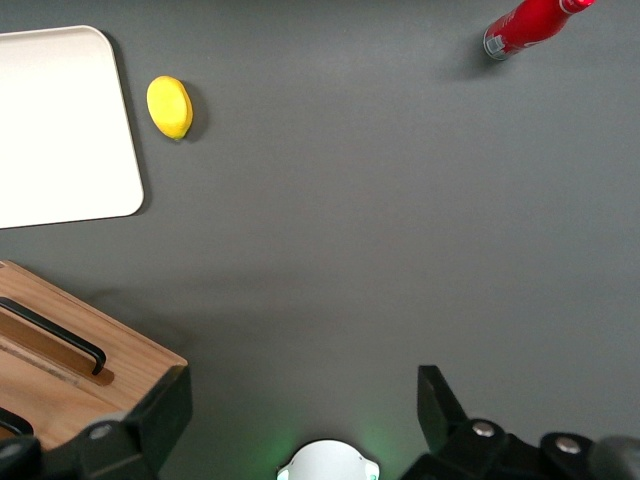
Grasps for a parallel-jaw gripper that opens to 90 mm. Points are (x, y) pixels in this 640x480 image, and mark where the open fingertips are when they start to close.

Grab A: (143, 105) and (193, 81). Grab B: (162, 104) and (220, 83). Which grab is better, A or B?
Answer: A

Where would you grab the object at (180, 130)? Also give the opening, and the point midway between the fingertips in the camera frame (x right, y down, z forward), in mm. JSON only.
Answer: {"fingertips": [[144, 114], [203, 98]], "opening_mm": 89, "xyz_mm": [-217, -193, 551]}

